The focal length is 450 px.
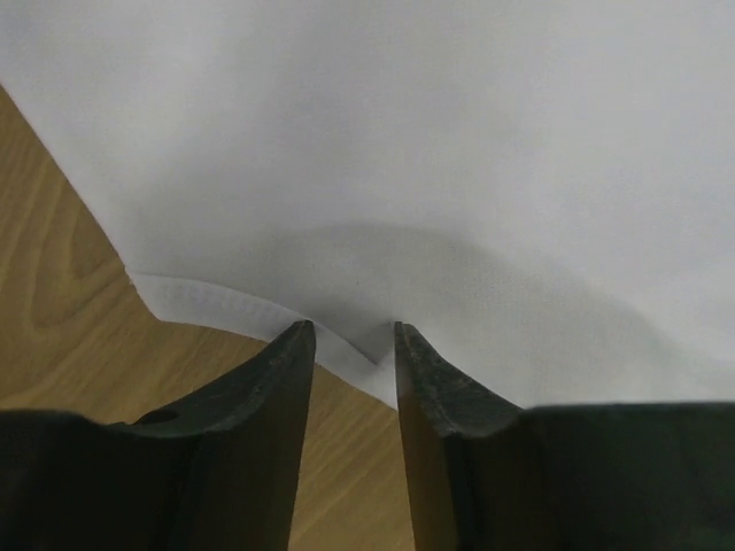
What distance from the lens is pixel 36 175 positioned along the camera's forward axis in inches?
5.02

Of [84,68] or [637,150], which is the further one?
[637,150]

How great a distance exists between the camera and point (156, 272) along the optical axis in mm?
144

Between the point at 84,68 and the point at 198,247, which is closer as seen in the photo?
the point at 84,68

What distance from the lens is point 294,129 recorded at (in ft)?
0.433

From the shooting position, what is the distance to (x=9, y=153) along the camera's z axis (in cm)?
12.4

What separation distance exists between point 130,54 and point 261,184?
1.86 inches

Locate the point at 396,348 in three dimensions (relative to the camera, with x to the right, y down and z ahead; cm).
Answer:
(0.9, 2.2, 15.1)

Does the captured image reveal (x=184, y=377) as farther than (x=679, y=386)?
No

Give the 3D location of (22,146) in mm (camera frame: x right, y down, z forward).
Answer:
(-97, -38, 124)

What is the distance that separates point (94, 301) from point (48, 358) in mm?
28

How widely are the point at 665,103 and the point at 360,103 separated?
0.322ft

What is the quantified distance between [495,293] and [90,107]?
139 mm

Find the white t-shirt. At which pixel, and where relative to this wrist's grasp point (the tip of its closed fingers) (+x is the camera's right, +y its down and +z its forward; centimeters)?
(402, 138), offset (1.6, -6.0, -1.3)

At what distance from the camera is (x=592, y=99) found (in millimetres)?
139

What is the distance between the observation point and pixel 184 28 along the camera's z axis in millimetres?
118

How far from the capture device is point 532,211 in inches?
5.97

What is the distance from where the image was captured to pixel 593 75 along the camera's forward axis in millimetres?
136
